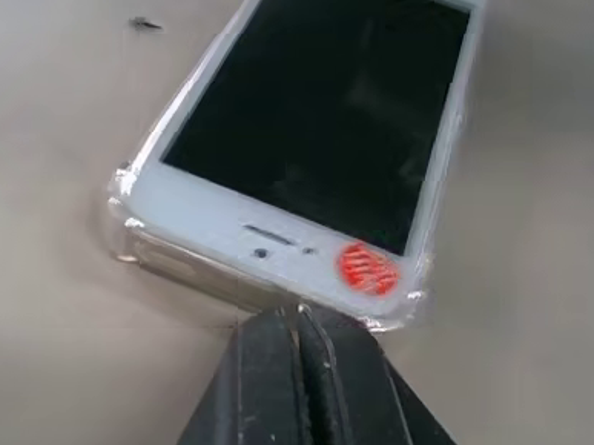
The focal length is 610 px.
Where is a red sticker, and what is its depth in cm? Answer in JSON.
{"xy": [366, 269], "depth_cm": 11.0}
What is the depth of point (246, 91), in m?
0.127
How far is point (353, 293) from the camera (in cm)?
10.7
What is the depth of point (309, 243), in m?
0.110
